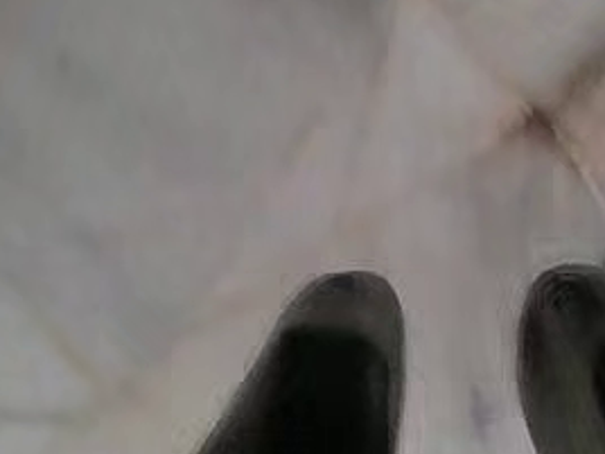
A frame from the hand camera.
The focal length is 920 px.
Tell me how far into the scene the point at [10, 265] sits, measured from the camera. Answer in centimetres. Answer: 76.6
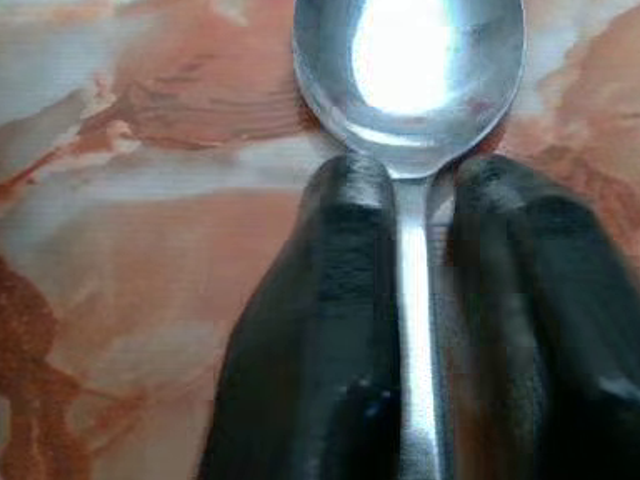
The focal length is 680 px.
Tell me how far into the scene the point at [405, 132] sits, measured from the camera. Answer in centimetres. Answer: 11.8
